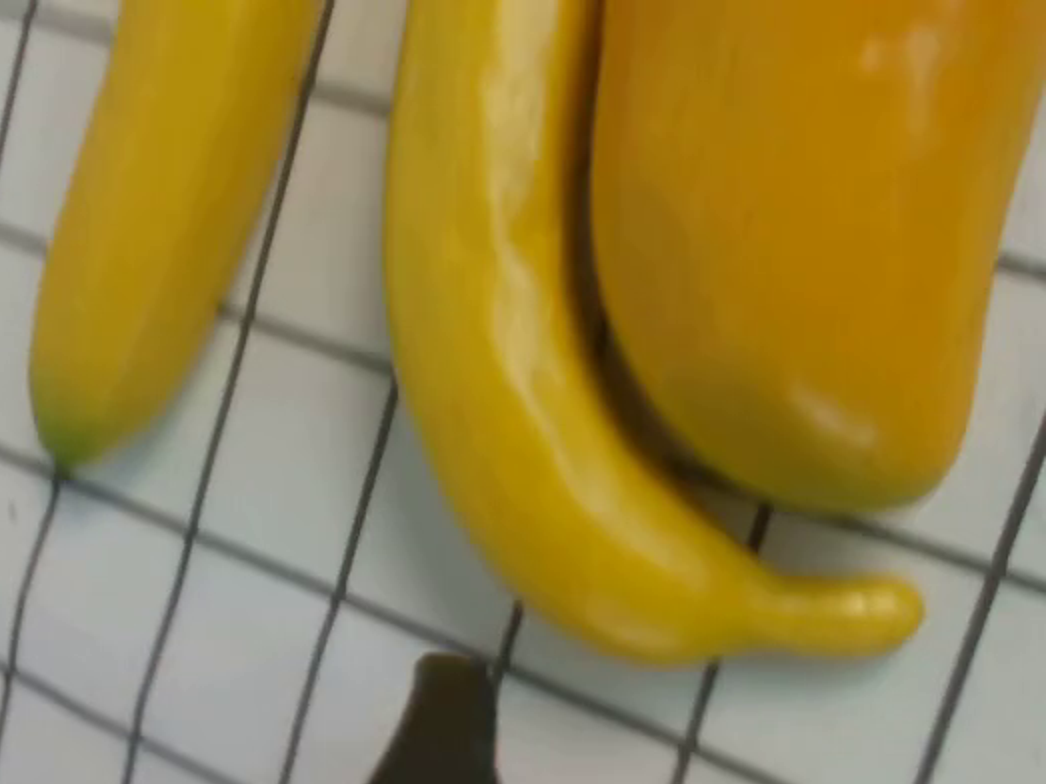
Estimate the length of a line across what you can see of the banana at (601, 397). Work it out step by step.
True size: about 12.5 cm
Edge pixels: (406, 38), (740, 651)
Apparent size = sqrt((740 - 406)^2 + (651 - 38)^2) = 698 px
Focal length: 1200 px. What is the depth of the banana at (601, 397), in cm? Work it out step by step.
Depth = focal length * true size / apparent size = 1200 * 12.5 / 698 = 21.5 cm
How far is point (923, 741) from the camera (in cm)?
21.7
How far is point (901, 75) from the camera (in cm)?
16.5
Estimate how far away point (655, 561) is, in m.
0.208
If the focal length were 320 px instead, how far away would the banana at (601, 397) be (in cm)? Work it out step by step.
Depth = focal length * true size / apparent size = 320 * 12.5 / 698 = 5.7 cm
